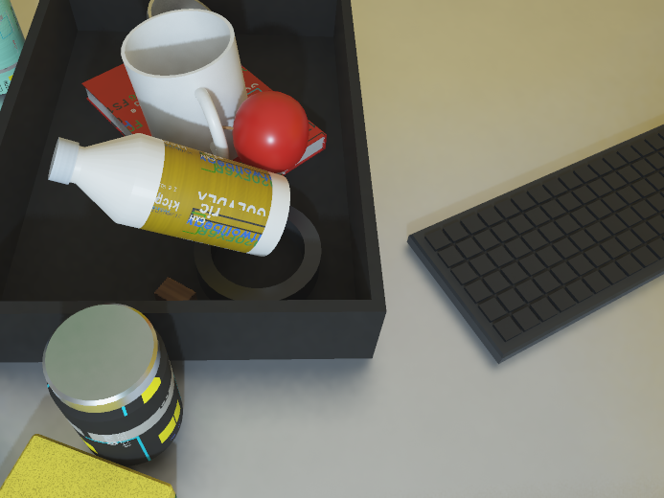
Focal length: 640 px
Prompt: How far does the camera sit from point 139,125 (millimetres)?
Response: 586

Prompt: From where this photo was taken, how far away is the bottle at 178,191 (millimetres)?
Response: 437

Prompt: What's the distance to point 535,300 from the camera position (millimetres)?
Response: 522

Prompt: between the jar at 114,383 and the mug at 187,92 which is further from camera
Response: mug

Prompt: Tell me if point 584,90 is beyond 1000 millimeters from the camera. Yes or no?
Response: No.

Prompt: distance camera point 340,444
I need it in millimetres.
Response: 457

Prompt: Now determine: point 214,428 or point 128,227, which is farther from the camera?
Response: point 128,227

